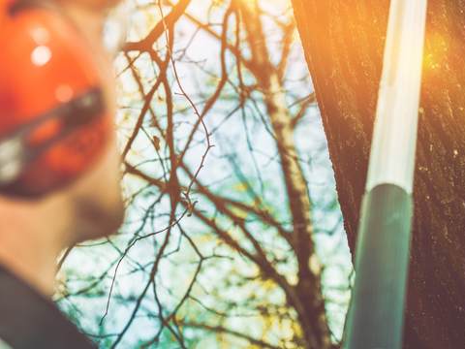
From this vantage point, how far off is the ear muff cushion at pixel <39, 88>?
~33.7 centimeters
